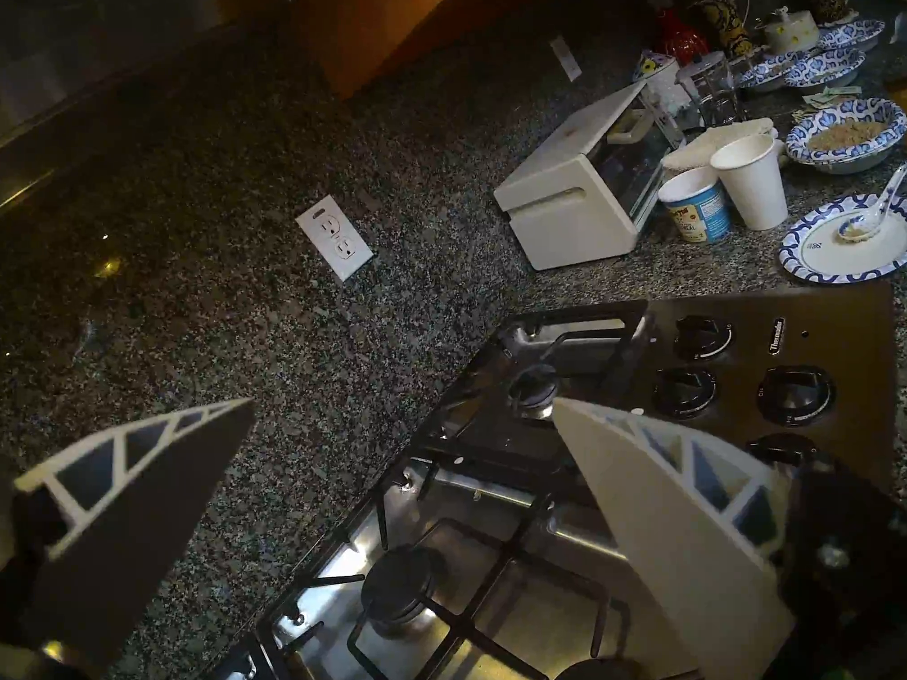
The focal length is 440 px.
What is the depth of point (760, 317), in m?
0.41
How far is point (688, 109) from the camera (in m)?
0.94
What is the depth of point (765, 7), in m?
1.08
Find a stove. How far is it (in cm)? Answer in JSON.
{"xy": [475, 599], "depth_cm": 34.7}
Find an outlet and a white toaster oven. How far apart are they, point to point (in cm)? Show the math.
Outlet: at (327, 227), depth ≈ 63.5 cm
White toaster oven: at (579, 199), depth ≈ 69.4 cm
Difference in the image plane ≈ 39.9 cm
Depth difference = 69.4 − 63.5 = 5.9 cm
Total distance = √(difference in the image plane² + depth difference²) = √(39.9² + 5.9²) = 40.3 cm
